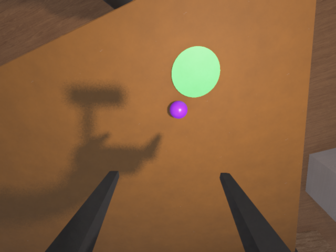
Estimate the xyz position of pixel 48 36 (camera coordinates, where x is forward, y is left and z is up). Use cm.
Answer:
(96.7, 80.9, 60.4)

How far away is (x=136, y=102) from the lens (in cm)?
33.5

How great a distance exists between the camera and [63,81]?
31.4cm

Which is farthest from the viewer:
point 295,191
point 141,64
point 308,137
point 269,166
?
point 308,137

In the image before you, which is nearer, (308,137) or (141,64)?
(141,64)

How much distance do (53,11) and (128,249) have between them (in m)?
1.420

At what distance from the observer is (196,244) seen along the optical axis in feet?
2.084

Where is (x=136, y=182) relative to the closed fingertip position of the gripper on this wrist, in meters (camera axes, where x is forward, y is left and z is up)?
(0.335, 0.101, -0.141)

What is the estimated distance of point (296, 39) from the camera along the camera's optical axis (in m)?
0.277

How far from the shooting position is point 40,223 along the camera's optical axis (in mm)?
566

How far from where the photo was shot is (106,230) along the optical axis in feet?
1.926

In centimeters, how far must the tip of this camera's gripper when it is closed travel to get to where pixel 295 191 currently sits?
57.7

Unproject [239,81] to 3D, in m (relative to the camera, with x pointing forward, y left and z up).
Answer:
(0.313, -0.156, 0.097)

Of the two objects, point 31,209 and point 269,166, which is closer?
point 269,166

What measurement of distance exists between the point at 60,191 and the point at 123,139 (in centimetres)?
31.4

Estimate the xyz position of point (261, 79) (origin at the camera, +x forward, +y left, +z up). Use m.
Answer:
(0.310, -0.202, 0.102)

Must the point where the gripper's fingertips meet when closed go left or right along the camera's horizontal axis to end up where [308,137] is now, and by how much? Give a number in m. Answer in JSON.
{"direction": "right", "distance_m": 1.300}

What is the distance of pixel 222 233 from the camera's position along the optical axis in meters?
0.593

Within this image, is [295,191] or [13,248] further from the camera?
[13,248]

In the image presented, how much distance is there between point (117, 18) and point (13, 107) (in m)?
0.325

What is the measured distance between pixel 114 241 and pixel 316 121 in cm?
173.7

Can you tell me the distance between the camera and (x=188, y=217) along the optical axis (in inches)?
21.46

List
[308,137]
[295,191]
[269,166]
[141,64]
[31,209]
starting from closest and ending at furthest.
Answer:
[141,64]
[269,166]
[295,191]
[31,209]
[308,137]

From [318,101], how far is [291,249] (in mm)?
1135

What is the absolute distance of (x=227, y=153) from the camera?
403mm

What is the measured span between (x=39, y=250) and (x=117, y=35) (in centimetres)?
98.5

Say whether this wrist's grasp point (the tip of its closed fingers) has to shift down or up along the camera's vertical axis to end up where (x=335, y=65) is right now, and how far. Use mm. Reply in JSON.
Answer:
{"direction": "up", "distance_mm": 480}
